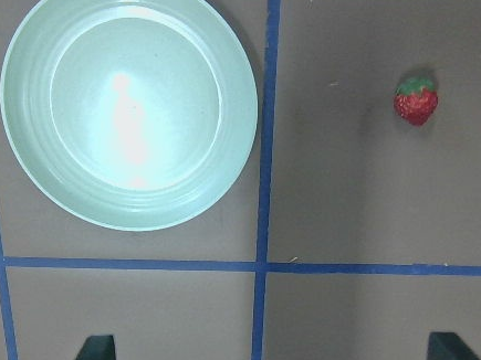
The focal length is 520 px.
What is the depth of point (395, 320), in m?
0.49
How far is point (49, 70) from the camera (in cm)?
40.2
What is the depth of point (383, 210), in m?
0.45
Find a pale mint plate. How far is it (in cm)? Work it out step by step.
Pixel: (129, 109)
Edges: (0, 101), (257, 101)
Apparent span = 257 - 0 = 257 px
Actual span: about 19.7 cm
Depth = focal length * actual span / apparent span = 520 * 19.7 / 257 = 39.9 cm
